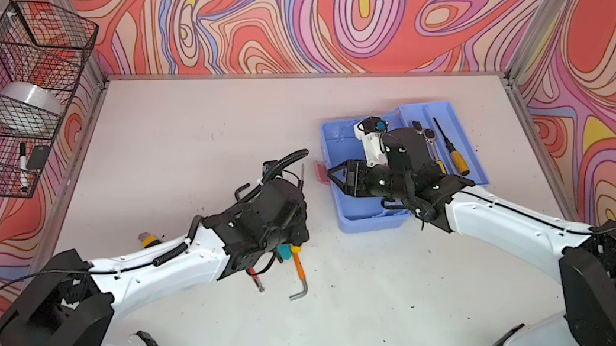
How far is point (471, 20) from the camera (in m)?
1.159
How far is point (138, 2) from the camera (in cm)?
108.9
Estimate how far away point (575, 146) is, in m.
1.022
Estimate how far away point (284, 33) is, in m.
1.177
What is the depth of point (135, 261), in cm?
49.5
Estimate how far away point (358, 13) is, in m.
1.132
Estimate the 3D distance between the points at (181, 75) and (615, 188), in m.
1.084
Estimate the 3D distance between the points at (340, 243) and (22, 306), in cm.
61.8
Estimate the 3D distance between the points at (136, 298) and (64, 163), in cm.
72.9
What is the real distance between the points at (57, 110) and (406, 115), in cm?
71.2
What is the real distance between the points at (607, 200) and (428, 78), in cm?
53.2
